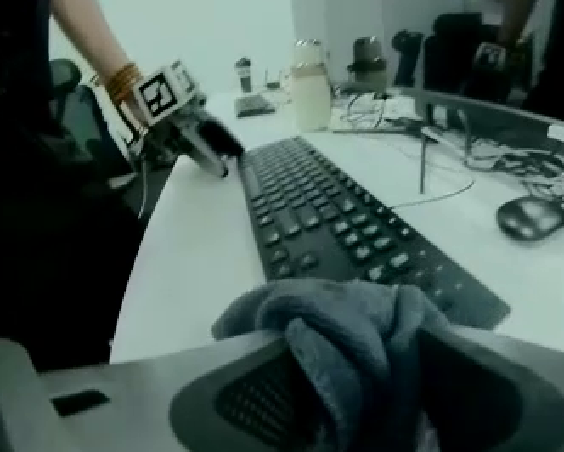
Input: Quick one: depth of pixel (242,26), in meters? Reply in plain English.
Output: Close to 1.965 m.
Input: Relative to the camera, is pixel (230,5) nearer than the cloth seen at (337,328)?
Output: No
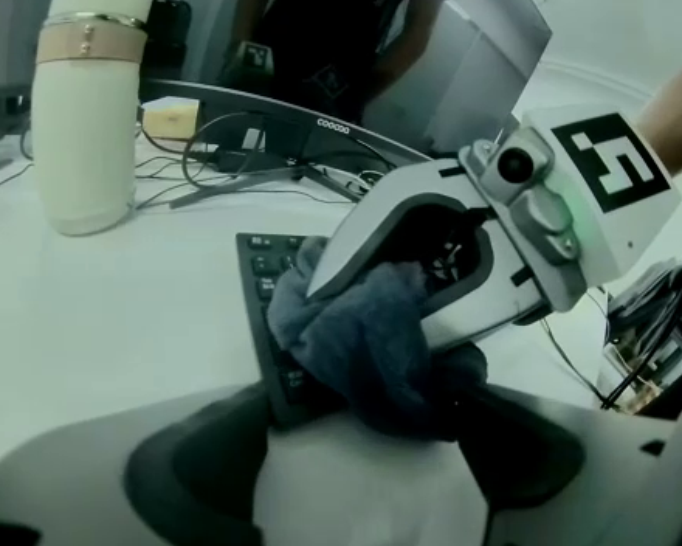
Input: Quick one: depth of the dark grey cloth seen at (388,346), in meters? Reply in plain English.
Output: Close to 0.097 m.
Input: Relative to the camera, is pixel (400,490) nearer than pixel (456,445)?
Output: Yes
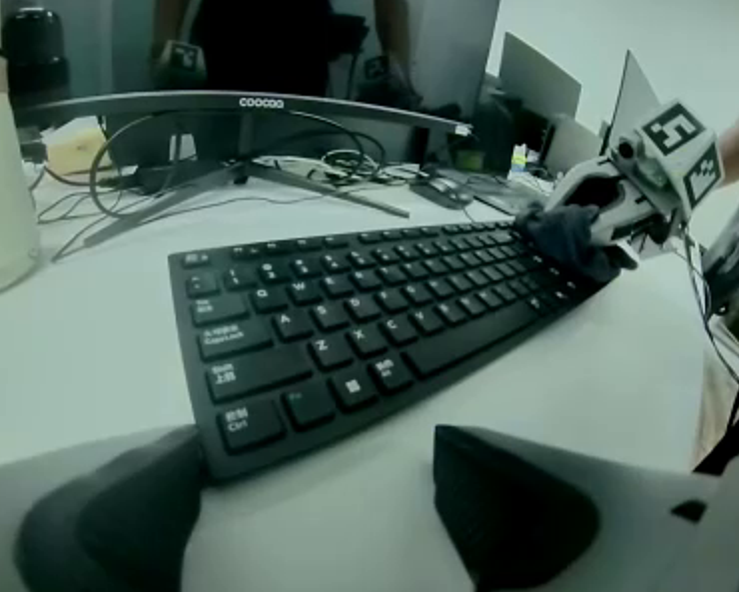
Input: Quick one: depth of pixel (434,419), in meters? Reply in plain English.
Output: Close to 0.128 m.
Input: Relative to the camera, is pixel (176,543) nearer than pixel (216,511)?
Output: Yes
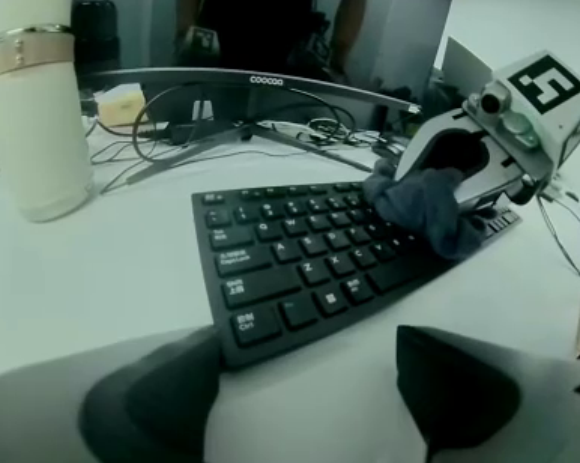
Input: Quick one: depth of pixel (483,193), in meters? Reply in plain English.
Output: Close to 0.142 m.
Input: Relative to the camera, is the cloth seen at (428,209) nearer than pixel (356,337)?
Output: No
